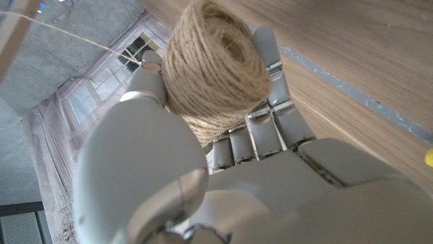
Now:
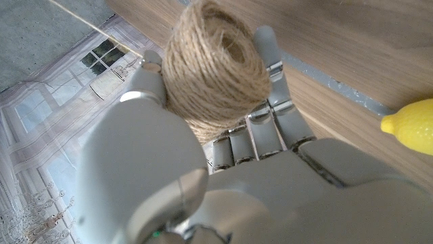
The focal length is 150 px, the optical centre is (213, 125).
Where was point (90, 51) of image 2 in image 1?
[125, 49]
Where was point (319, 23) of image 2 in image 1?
[360, 42]
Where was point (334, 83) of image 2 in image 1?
[373, 102]
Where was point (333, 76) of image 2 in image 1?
[372, 95]
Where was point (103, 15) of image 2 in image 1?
[135, 12]
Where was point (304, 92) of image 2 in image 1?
[337, 106]
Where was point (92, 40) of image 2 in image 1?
[126, 38]
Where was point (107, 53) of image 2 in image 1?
[139, 50]
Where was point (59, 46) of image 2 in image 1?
[100, 44]
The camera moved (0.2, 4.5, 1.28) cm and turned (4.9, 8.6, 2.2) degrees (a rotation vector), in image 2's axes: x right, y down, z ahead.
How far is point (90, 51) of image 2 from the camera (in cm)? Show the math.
Same point in image 1: (125, 49)
Lens distortion: small, but non-square pixels can throw off triangulation
Depth by eye: about 73.3 cm
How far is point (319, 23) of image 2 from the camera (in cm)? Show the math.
Same point in image 1: (360, 42)
Lens distortion: small, but non-square pixels can throw off triangulation
Depth by eye: about 20.7 cm
